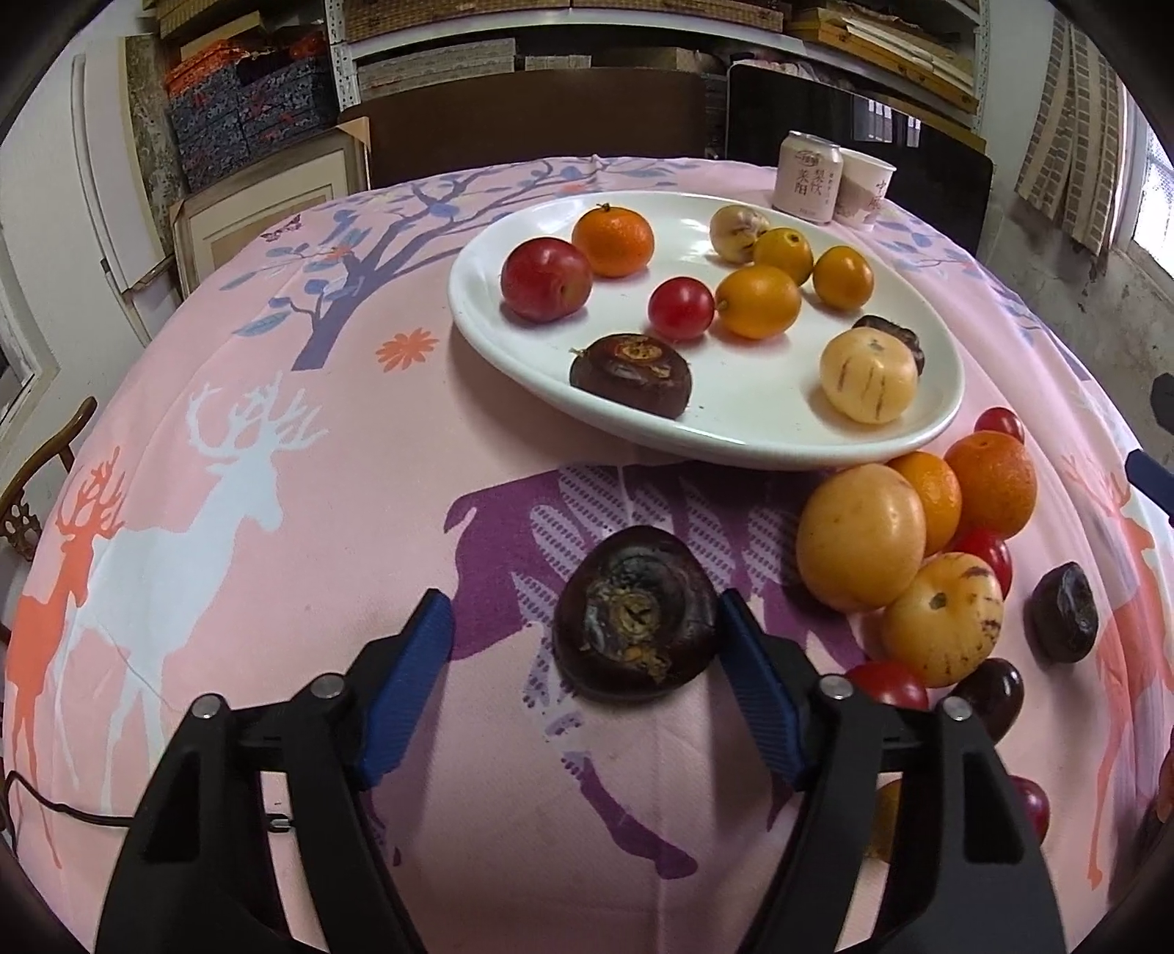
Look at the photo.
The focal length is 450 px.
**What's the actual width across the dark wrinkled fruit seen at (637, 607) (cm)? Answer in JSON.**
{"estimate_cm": 4.3}

